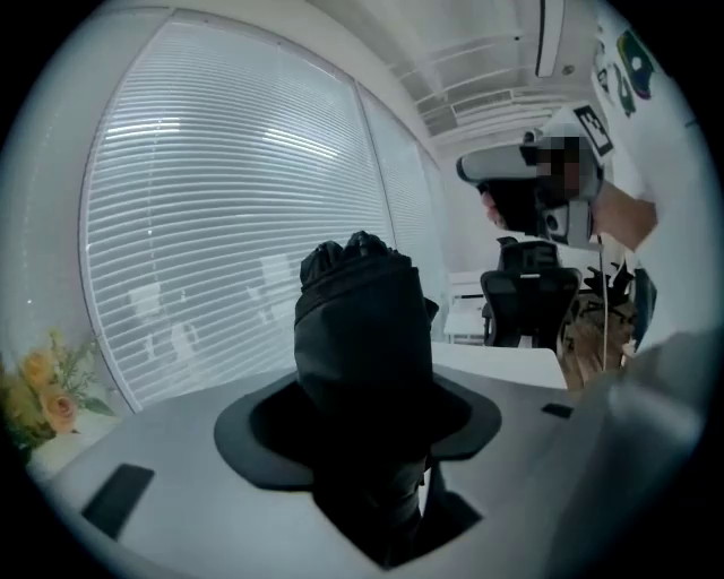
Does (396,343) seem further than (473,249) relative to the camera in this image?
No

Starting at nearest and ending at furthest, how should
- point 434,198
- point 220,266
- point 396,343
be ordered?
point 396,343, point 220,266, point 434,198

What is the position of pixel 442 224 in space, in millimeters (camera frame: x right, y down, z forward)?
(1061, -838, 2044)

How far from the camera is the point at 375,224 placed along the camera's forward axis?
793mm

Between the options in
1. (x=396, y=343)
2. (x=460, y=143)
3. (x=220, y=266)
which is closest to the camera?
(x=396, y=343)

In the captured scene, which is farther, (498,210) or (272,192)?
(272,192)

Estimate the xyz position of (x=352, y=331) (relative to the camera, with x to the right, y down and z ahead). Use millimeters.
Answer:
(-4, 19, 72)

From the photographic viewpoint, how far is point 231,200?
326 mm

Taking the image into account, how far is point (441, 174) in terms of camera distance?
8.446 feet

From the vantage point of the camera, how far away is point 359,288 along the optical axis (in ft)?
0.239

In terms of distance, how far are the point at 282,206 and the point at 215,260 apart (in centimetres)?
23.6

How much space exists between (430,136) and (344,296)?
356.3cm

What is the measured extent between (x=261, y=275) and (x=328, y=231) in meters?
0.279

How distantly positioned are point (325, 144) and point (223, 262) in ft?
1.951

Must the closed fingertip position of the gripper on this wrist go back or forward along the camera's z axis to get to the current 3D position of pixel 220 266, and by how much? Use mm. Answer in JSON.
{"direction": "forward", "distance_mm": 204}

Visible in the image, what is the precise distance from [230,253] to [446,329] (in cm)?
173.2

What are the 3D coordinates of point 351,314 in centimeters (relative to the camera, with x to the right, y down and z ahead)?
(-0.5, 1.1, 7.2)

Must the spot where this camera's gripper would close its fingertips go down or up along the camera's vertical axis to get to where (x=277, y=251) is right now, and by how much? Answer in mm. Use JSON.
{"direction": "up", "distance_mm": 152}

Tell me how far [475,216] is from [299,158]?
3.090 metres

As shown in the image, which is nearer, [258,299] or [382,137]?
[258,299]

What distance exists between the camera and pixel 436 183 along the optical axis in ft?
6.859

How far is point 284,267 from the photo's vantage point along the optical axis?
1.454ft

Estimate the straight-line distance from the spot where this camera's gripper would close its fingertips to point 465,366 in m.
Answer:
0.397

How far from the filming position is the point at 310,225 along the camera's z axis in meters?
0.511

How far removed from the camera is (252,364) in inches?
14.11

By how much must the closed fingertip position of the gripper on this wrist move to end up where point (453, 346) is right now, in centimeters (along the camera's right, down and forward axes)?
(27.1, 12.7, 36.3)

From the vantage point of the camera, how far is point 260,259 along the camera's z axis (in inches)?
15.38
